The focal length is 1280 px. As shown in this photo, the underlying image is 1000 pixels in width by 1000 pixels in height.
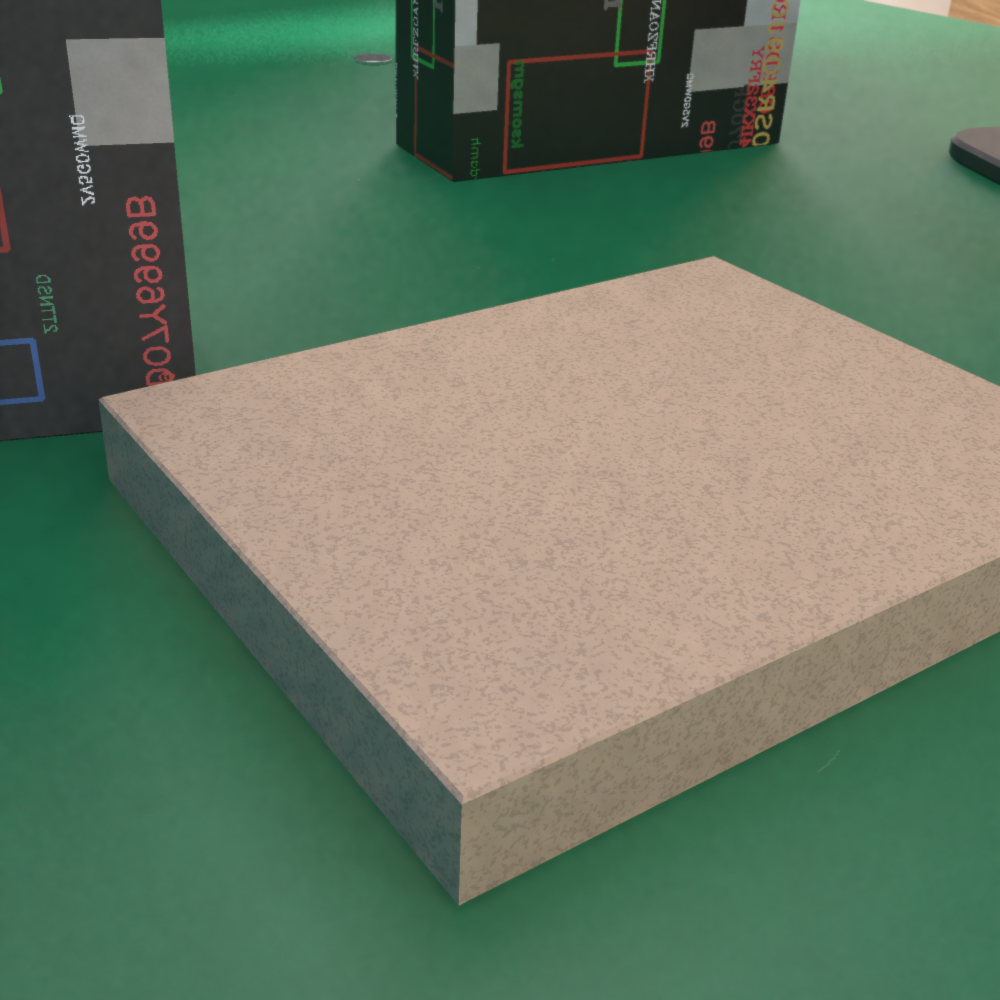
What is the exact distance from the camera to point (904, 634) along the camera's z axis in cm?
25.1

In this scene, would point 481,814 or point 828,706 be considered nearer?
point 481,814

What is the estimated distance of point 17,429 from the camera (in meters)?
0.330

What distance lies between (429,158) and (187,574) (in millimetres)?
315

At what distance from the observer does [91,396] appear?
331 mm

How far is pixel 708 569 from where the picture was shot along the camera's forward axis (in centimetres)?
25.0

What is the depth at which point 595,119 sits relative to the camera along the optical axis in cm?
55.1

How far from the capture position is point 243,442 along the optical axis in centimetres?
28.7

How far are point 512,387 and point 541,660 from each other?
0.355ft

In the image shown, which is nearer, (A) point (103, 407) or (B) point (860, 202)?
(A) point (103, 407)

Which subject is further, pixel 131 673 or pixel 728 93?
pixel 728 93

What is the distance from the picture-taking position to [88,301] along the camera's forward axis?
318mm

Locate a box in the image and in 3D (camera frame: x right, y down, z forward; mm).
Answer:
(577, 542), at (16, 9, 257)

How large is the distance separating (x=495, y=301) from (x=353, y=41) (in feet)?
1.334

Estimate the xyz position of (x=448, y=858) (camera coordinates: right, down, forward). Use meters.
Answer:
(-0.008, 0.057, 0.204)

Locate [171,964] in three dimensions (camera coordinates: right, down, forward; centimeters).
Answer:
(-5.0, 7.1, 19.5)

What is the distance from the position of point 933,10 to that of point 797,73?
12.302 feet

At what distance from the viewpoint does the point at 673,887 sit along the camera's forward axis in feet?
0.694
